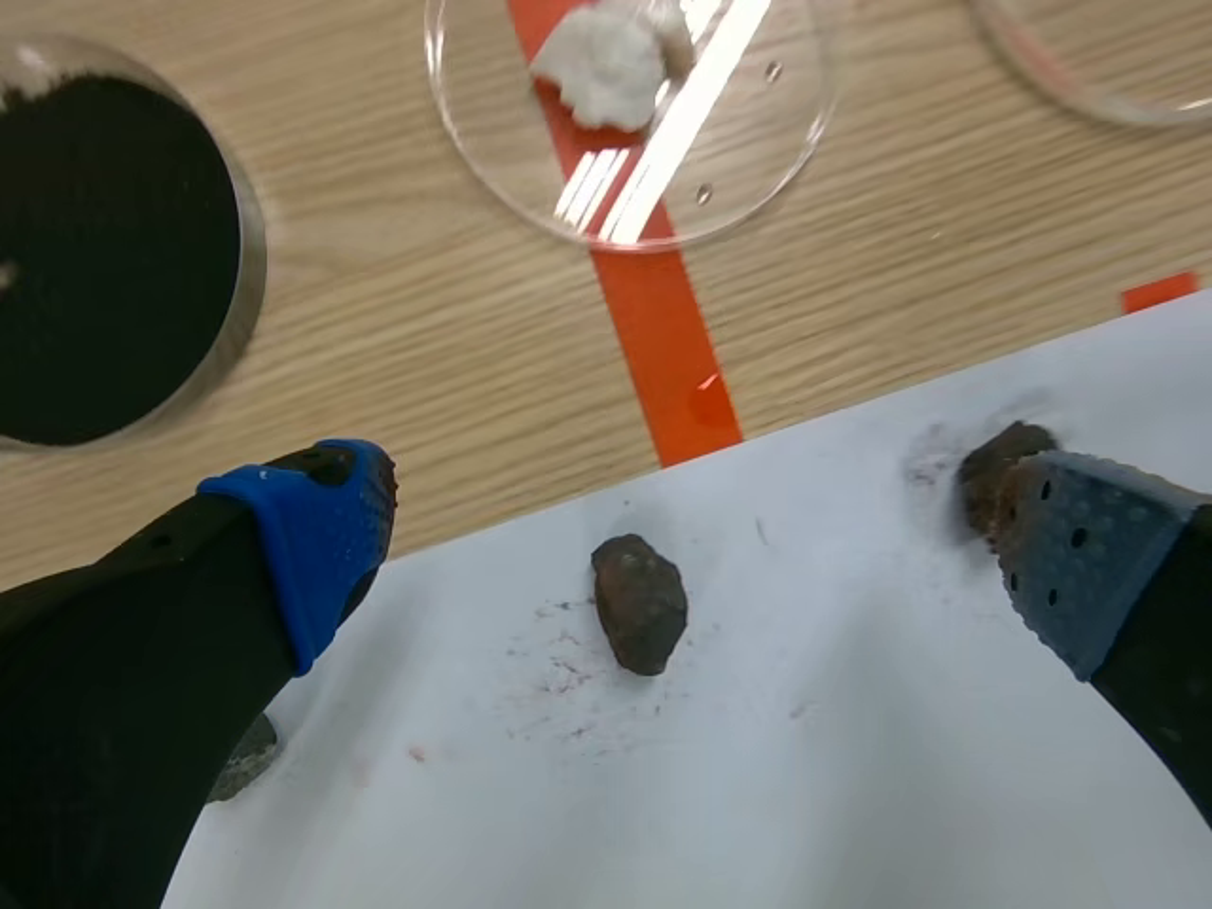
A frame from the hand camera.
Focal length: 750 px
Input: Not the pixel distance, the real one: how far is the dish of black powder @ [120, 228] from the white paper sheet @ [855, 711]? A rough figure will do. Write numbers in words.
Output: one hundred ninety-eight millimetres
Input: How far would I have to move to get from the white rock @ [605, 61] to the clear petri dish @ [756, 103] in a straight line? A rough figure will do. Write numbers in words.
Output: thirty-eight millimetres
